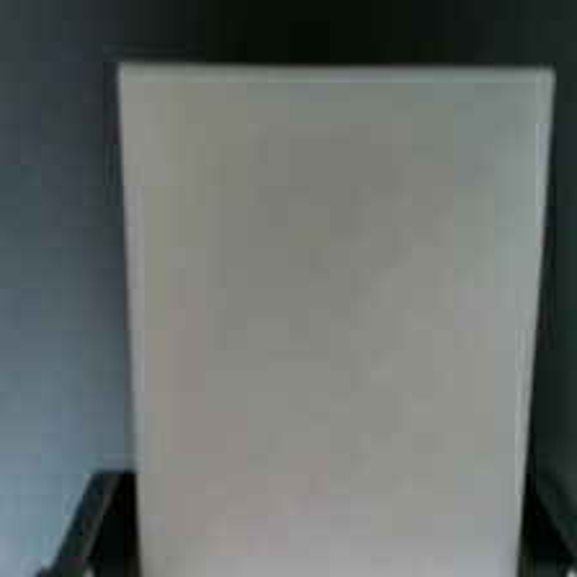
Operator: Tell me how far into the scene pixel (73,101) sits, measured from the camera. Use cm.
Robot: around 8.7 cm
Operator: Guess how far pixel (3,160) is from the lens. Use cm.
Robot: around 8.9 cm
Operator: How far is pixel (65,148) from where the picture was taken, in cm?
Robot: around 8.8 cm
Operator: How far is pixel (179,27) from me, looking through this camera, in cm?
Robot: around 8.5 cm
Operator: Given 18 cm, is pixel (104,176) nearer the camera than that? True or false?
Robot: true
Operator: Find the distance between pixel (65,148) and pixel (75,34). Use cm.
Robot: around 1.4 cm
